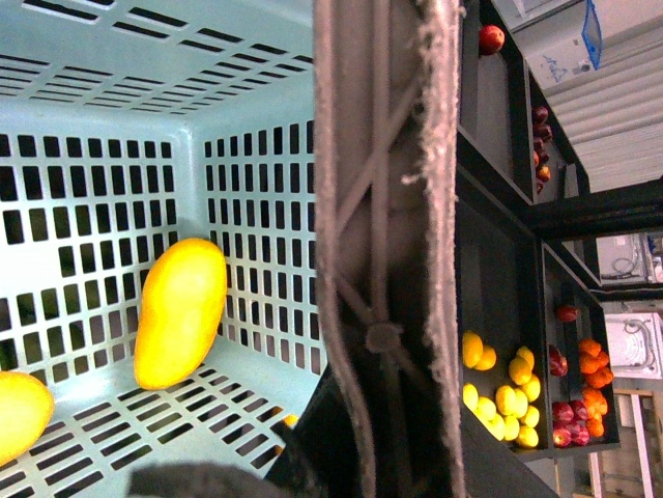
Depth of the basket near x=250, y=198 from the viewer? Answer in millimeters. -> 314 millimeters.
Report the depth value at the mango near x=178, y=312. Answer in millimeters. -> 298 millimeters.
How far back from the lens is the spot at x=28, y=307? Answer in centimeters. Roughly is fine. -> 27 centimeters.
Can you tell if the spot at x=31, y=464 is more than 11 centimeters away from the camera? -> Yes.
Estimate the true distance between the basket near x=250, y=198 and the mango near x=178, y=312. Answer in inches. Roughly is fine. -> 4 inches.
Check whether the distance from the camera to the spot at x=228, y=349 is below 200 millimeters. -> No.
